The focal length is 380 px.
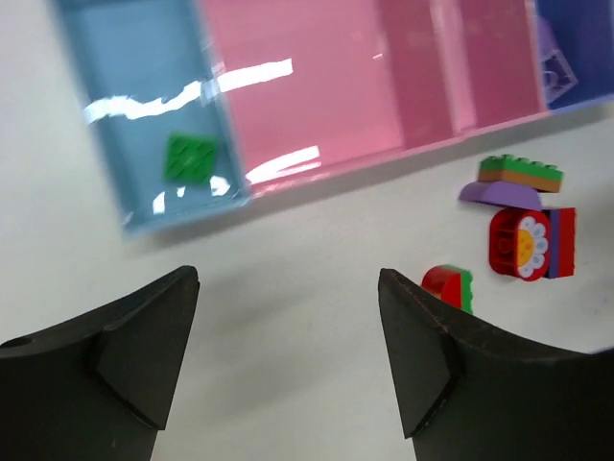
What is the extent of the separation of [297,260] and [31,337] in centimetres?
23.8

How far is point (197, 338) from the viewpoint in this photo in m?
0.30

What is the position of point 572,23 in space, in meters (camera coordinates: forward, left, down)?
(0.307, -0.224, -0.173)

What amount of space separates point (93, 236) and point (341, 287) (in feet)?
0.65

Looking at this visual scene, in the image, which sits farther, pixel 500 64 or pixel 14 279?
pixel 500 64

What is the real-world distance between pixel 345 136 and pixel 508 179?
145 millimetres

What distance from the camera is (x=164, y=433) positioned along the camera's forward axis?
0.30m

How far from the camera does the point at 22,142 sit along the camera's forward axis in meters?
0.25

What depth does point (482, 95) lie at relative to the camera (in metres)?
0.32

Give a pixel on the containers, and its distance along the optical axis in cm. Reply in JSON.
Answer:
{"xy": [317, 96], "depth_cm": 29.8}

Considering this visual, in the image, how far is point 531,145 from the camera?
35.7 cm

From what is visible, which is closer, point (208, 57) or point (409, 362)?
point (409, 362)

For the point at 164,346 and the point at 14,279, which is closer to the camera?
the point at 164,346

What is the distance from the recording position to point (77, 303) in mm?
274

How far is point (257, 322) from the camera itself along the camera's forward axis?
0.31 metres

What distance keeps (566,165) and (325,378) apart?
0.31 m

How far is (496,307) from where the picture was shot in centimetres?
36.7

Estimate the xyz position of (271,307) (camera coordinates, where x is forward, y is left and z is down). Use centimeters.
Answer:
(31.1, 2.3, 6.1)
